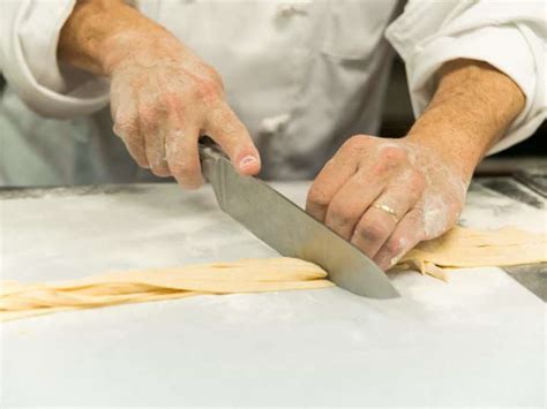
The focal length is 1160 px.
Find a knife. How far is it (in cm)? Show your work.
Pixel: (290, 227)
Opposite edges: (200, 158), (396, 296)
Size in pixels = sqrt((396 - 200)**2 + (296 - 158)**2) = 240 px
Physical size ~ 20.0 cm
Depth = focal length * physical size / size in pixels = 1160 * 20.0 / 240 = 96.7 cm
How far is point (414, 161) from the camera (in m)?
0.976
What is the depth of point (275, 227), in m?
0.983
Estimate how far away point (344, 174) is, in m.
0.968
